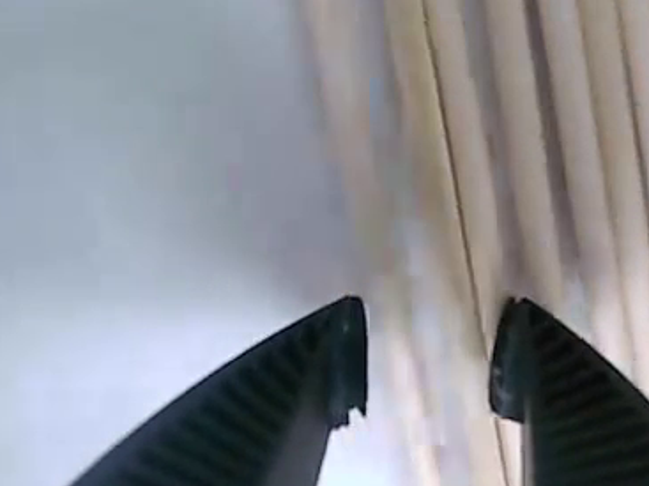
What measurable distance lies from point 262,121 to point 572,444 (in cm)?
7.0

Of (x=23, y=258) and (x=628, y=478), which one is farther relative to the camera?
(x=23, y=258)

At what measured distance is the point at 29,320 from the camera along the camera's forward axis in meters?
0.14

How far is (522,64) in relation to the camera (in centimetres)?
12.7

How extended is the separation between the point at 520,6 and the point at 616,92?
2.2 cm

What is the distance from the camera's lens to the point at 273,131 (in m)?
0.13

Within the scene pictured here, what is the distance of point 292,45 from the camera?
12.8 centimetres

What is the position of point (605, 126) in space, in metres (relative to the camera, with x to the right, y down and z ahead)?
(0.048, -0.020, 0.132)

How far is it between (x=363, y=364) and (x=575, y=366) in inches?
1.44

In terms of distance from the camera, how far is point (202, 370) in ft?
0.47

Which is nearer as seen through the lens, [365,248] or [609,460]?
[609,460]

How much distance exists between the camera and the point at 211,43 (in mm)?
127

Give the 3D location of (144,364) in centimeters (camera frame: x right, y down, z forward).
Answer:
(-3.1, 2.1, 14.2)

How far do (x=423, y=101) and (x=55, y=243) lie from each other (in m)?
0.06

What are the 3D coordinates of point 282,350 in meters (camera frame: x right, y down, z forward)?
(-0.006, 0.016, 0.118)

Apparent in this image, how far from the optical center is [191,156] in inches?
5.22

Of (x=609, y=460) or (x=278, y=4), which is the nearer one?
(x=609, y=460)

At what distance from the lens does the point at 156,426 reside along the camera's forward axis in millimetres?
102

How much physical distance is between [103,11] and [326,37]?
1.35 inches

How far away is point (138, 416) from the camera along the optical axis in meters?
0.14

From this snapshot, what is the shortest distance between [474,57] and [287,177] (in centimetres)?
3.7
